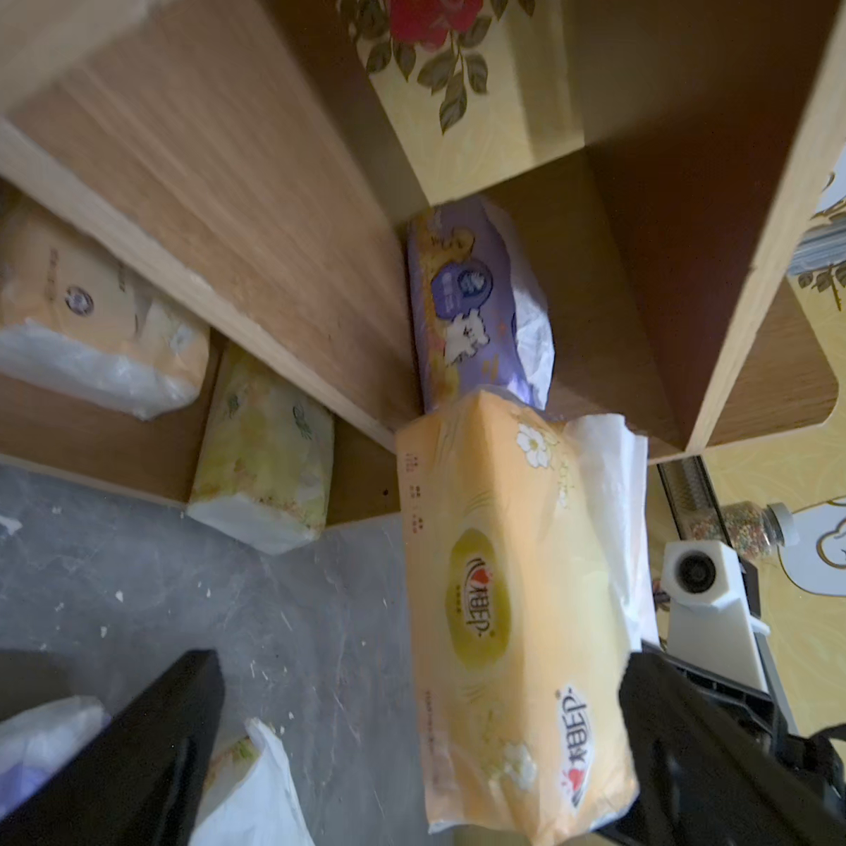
**Question:** Which side of the pale yellow-green pack at [260, 454] do I put my fingers on to slide it farther from the gripper, right or left, in the camera view?
**Answer:** right

**Question:** If objects were handed over in order from the top of the image to the bottom, which of the tan pack at [70, 315] or the pale yellow-green pack at [260, 454] would be handed over first?
**Answer:** the tan pack

**Question:** In a per-half count of items, which half's total, right or left, does the tan pack at [70, 315] not add to?
**Answer:** right

**Question:** Viewing this image upside down (turned, not mirrored), which side of the tan pack at [70, 315] is the pale yellow-green pack at [260, 454] on, right or left?
**Answer:** left

**Question:** A scan reads the image's pixels row by row starting from the bottom. Which does it reach first, the pale yellow-green pack at [260, 454] or the tan pack at [70, 315]?
**Answer:** the pale yellow-green pack

